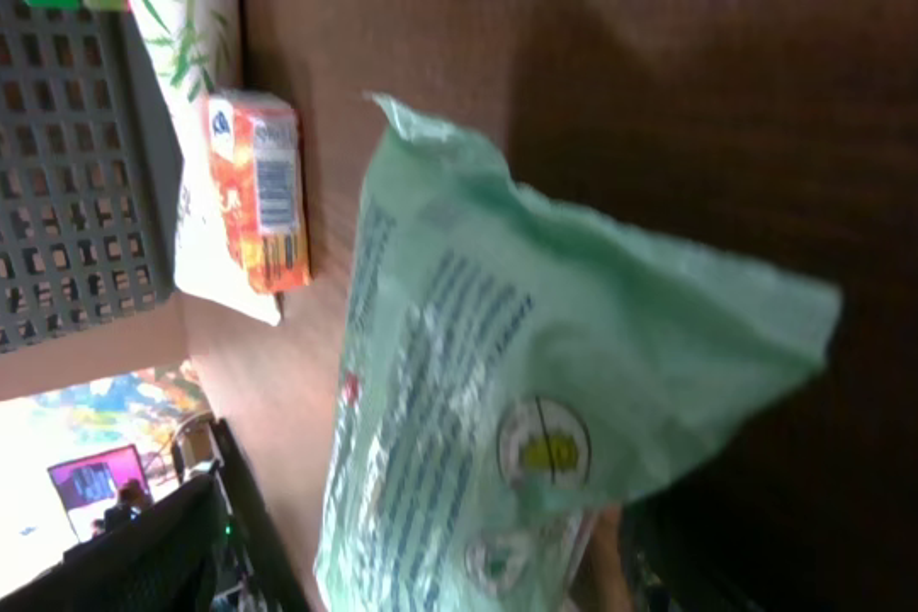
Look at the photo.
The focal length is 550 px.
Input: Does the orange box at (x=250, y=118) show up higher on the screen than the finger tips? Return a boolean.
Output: true
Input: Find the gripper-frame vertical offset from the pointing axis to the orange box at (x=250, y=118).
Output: 2.0 inches up
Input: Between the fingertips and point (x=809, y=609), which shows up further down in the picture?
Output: point (x=809, y=609)
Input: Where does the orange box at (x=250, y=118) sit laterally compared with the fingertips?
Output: 2.5 inches left
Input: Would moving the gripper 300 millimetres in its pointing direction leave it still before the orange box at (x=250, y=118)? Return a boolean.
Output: false
